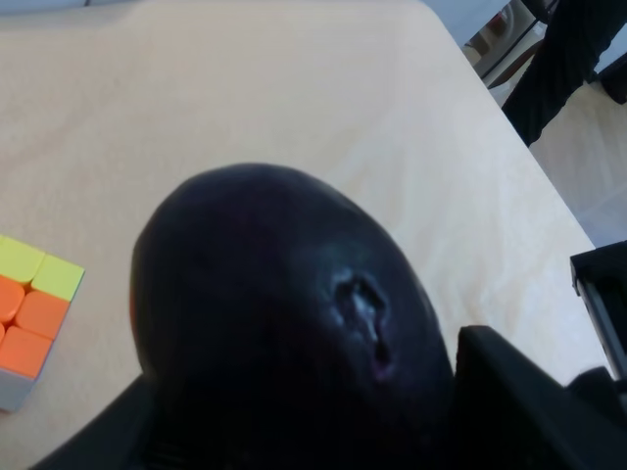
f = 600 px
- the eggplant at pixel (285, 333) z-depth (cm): 8.0
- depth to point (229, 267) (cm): 8.3
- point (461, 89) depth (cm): 65.6
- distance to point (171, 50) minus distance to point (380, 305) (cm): 36.1
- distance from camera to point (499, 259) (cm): 54.8
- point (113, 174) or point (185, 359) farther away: point (113, 174)
